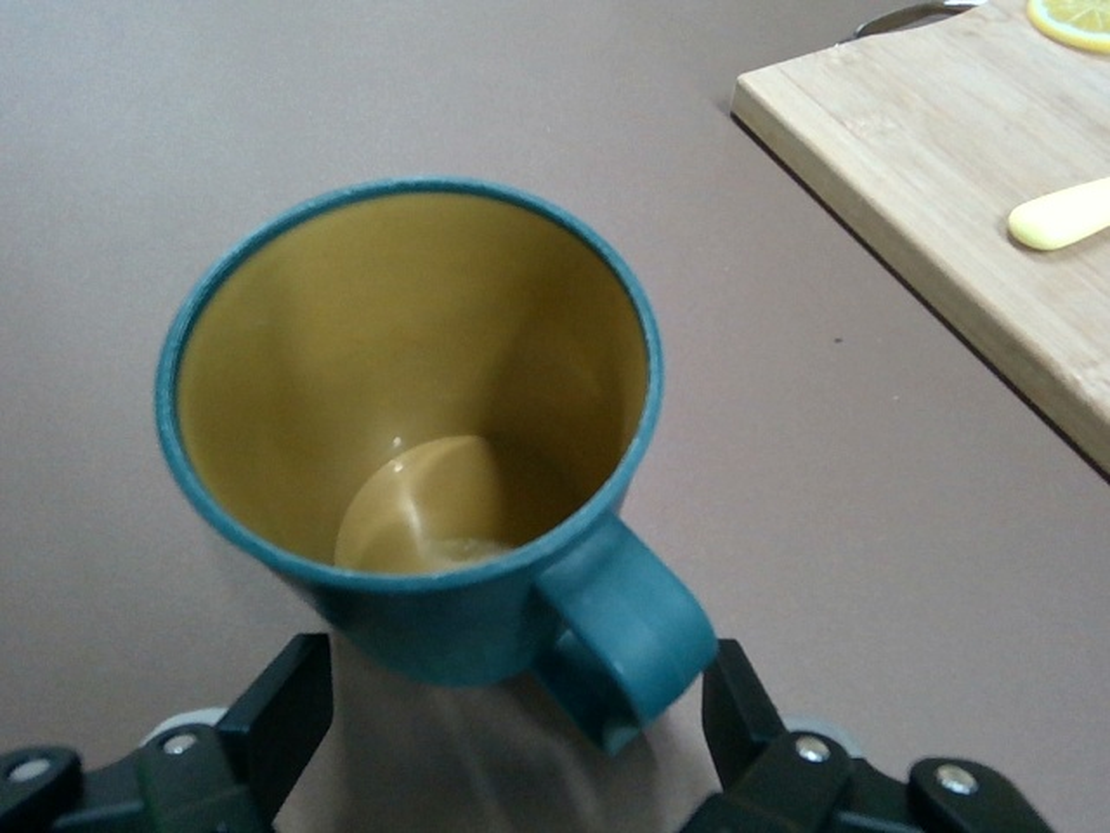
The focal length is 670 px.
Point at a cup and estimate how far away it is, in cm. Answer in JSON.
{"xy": [410, 436], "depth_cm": 19.9}
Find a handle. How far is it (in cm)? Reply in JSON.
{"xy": [625, 634], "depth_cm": 10.0}
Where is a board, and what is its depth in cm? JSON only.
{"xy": [937, 157], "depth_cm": 26.9}
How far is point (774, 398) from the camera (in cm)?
22.6
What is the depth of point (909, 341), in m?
0.241
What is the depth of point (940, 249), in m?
0.242
